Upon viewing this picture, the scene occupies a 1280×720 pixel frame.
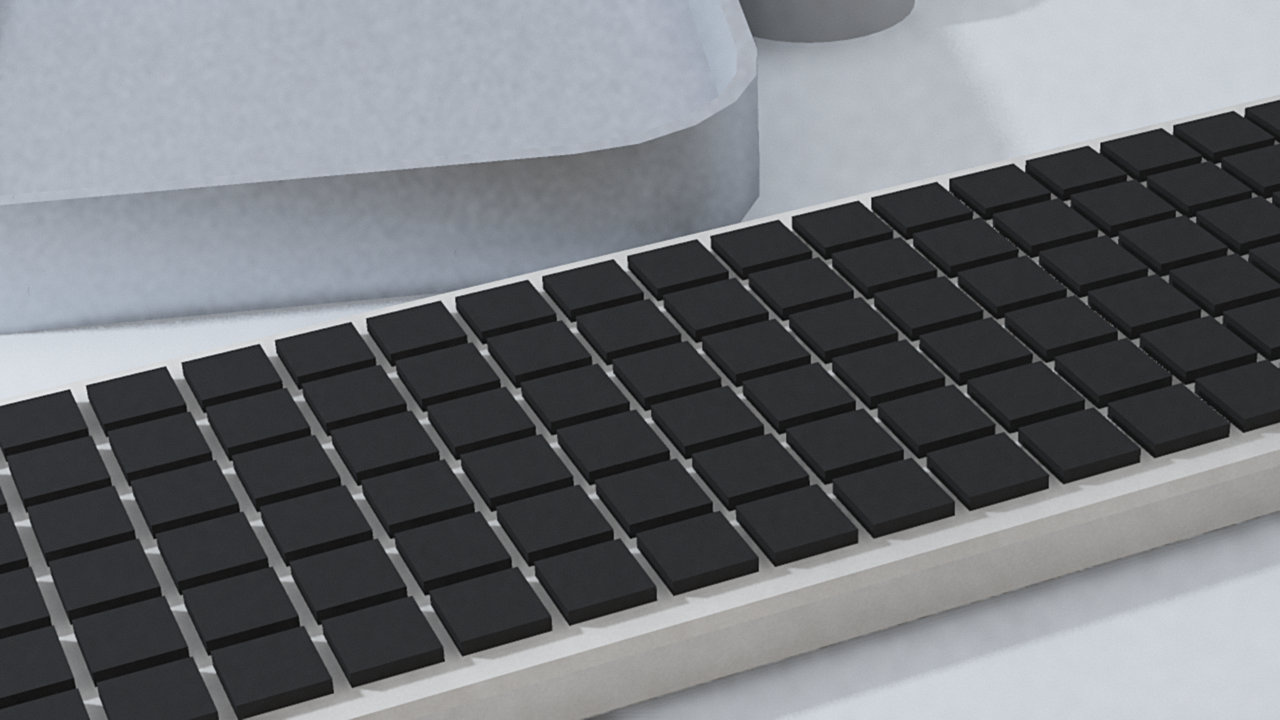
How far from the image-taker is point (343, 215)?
0.55 meters

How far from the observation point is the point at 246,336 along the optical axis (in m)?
0.55

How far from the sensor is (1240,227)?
1.748 feet

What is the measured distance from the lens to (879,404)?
479 millimetres

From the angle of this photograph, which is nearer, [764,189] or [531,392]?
[531,392]

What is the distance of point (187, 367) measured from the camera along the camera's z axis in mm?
502

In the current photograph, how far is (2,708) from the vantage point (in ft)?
1.36

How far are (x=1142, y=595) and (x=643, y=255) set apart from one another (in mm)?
135

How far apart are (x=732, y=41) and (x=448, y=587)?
0.20m

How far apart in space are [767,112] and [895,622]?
21.5cm

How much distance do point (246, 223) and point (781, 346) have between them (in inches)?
4.85

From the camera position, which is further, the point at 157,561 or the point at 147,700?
the point at 157,561

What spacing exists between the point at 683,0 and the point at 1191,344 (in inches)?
9.24

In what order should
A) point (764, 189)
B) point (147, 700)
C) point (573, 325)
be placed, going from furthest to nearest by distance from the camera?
point (764, 189), point (573, 325), point (147, 700)

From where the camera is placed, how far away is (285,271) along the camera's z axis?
0.55m

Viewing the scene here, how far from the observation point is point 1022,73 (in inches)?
25.35

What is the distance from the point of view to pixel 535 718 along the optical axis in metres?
0.42

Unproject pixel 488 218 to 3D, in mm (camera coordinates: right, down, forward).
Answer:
(-33, -30, 551)

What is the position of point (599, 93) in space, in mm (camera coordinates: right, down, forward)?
(-10, -66, 638)

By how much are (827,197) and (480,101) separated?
0.10 metres

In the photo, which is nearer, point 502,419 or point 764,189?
point 502,419

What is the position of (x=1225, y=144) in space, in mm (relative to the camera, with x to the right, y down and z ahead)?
(129, -48, 566)

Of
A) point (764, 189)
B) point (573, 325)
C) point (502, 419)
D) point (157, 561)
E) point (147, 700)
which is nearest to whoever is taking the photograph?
point (147, 700)
